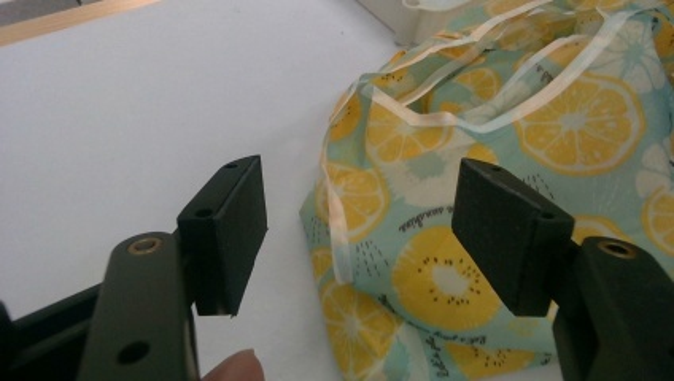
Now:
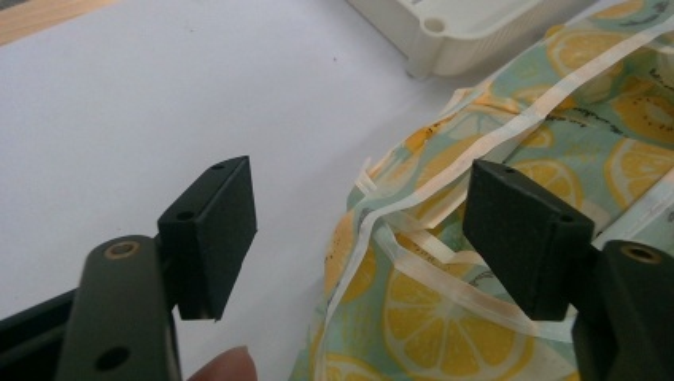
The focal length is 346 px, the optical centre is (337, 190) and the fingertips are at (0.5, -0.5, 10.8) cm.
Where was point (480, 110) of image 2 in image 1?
[436, 39]
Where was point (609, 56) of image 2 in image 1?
[523, 8]
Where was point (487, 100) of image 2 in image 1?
[442, 34]
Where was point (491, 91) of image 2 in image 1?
[446, 29]
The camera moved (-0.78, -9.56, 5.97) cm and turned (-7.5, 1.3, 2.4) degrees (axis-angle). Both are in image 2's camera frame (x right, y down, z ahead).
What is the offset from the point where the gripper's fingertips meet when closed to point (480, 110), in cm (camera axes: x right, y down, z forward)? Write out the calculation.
Same point in image 1: (436, 39)
Lens distortion: small
Corrected for the turn = (436, 39) rotated by (7.5, -1.3, -2.4) degrees = (426, -22)
Shift in y = -22 − 110 = -132 px
Pixels from centre = -22 − 190 = -212 px
Depth = (focal length × move down − pixels from centre × move ahead) ÷ shift = (346 × (-9.56) − (-212) × 5.97) ÷ (-132) = (-3307.76 − (-1265.64)) ÷ (-132) = -2042.12 ÷ (-132) = 15.5 cm
Right of the camera = (x − centre x) × depth ÷ focal length = (480 − 337) × 15.5 ÷ 346 = 6.4 cm
Down from the camera = (y − centre y) × depth ÷ focal length = (110 − 190) × 15.5 ÷ 346 = -3.6 cm
From the fingertips = (right, down, depth) − fingertips = (6.4, -3.6, 15.5) − (0.5, -0.5, 10.8) = (5.9, -3.1, 4.7) cm
If I closed now, would that point be between the fingertips? no
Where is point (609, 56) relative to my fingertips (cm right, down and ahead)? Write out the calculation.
Same point in image 1: (523, 8)
Lens distortion: small
Corrected for the turn = (523, 8) rotated by (7.5, -1.3, -2.4) degrees = (519, -60)
Shift in y = -60 − 56 = -116 px
Pixels from centre = -60 − 190 = -250 px
Depth = (focal length × move down − pixels from centre × move ahead) ÷ shift = (346 × (-9.56) − (-250) × 5.97) ÷ (-116) = (-3307.76 − (-1492.5)) ÷ (-116) = -1815.26 ÷ (-116) = 15.6 cm
Right of the camera ≈ 12.4 cm
Down from the camera ≈ -6.2 cm
From the fingertips = (right, down, depth) − fingertips = (12.4, -6.2, 15.6) − (0.5, -0.5, 10.8) = (11.9, -5.7, 4.8) cm
If I closed now, would that point be between the fingertips? no
